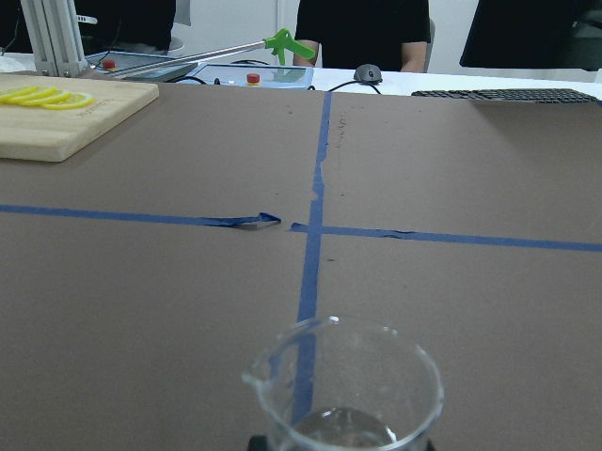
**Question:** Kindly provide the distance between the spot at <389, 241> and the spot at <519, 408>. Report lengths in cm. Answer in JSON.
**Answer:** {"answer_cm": 13.9}

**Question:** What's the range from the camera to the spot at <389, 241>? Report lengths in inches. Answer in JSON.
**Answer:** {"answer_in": 12.2}

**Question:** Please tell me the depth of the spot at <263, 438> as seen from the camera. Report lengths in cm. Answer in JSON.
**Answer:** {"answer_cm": 17.8}

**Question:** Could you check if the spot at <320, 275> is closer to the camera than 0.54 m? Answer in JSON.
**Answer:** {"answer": true}

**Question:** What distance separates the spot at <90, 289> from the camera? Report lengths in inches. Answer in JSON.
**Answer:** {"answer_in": 10.0}

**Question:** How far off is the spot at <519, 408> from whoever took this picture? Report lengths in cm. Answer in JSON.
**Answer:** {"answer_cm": 19.6}

